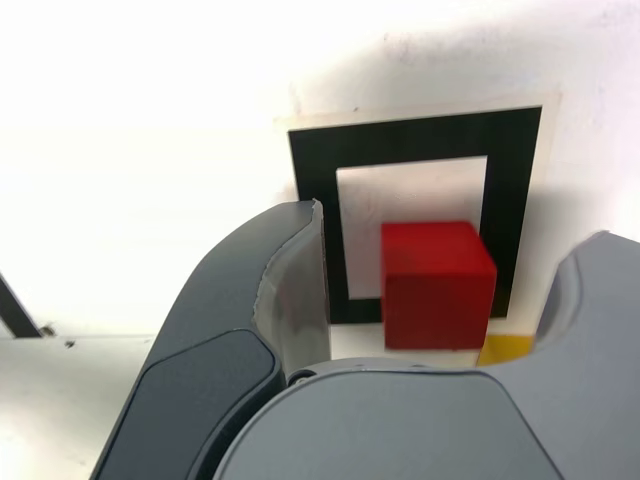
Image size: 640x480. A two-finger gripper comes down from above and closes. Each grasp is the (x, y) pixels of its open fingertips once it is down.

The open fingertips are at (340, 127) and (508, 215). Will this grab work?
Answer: No

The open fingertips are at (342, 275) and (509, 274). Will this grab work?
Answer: Yes

